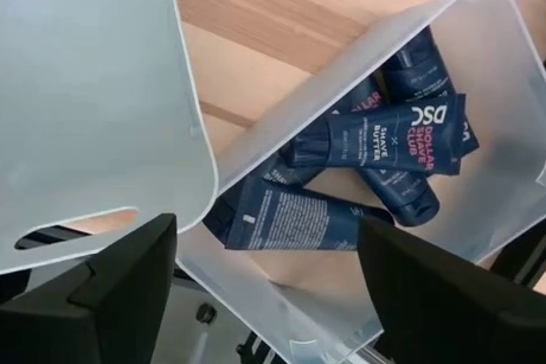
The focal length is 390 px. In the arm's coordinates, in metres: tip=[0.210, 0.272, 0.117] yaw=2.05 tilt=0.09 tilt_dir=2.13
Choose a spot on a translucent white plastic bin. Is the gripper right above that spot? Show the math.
Translucent white plastic bin: pixel (521, 177)
Spot straight below the gripper: (230, 121)
Offset right in the picture ≈ 0.167 m
Offset up in the picture ≈ -0.027 m
Picture right, in the arm's axes = (cos(yaw), sin(yaw)) = (cos(2.05), sin(2.05)) = (-0.461, 0.887)
Picture up, in the arm's axes = (-sin(yaw), cos(yaw)) = (-0.887, -0.461)
Move = offset right × picture right + offset up × picture up = 0.167 × (-0.461, 0.887) + (-0.027) × (-0.887, -0.461) = (-0.053, 0.161) m
New position = tip + move = (0.210, 0.272) + (-0.053, 0.161) = (0.157, 0.433) m
Distance to move = √((-0.053)² + 0.161²) = 0.169 m
Lined up (within 0.02 m)? 0.169 ≥ 0.02, so no
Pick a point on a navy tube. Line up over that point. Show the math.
Navy tube: pixel (290, 217)
Spot straight below the gripper: (230, 121)
Offset right in the picture ≈ 0.032 m
Offset up in the picture ≈ -0.047 m
Picture right, in the arm's axes = (cos(yaw), sin(yaw)) = (cos(2.05), sin(2.05)) = (-0.461, 0.887)
Picture up, in the arm's axes = (-sin(yaw), cos(yaw)) = (-0.887, -0.461)
Move = offset right × picture right + offset up × picture up = 0.032 × (-0.461, 0.887) + (-0.047) × (-0.887, -0.461) = (0.027, 0.050) m
New position = tip + move = (0.210, 0.272) + (0.027, 0.050) = (0.237, 0.322) m
Distance to move = √(0.027² + 0.050²) = 0.057 m
Lined up before the move (within 0.02 m)? 0.057 ≥ 0.02, so no
